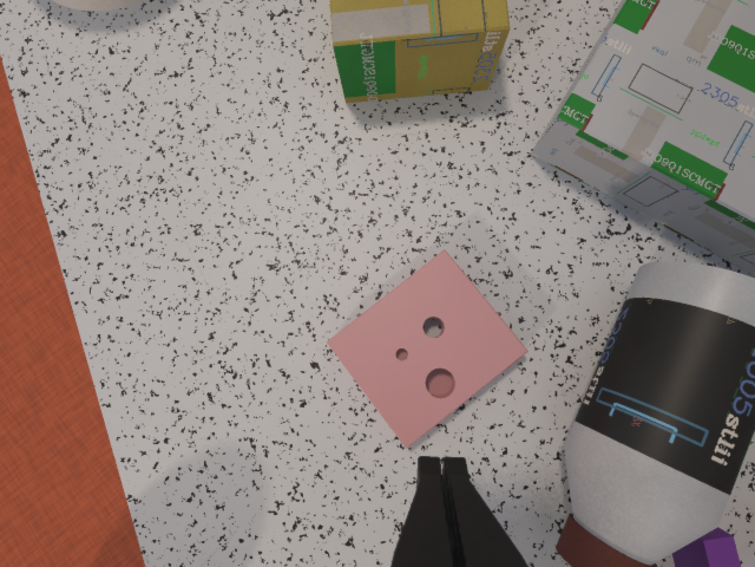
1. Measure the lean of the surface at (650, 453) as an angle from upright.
61°
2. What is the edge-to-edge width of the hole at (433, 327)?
0.9 cm
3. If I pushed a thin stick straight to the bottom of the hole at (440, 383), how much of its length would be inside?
1.0 cm
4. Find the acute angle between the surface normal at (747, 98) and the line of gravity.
0°
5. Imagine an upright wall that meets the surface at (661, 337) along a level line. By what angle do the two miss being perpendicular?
50°
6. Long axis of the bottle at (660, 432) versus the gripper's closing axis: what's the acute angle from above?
66°
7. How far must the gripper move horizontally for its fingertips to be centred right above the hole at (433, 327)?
4.7 cm
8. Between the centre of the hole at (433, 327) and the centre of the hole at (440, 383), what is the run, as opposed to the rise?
2.3 cm
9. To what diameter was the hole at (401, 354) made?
0.5 cm
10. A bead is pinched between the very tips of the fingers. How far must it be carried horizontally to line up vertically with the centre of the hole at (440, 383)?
2.4 cm
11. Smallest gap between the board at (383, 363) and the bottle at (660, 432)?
2.6 cm
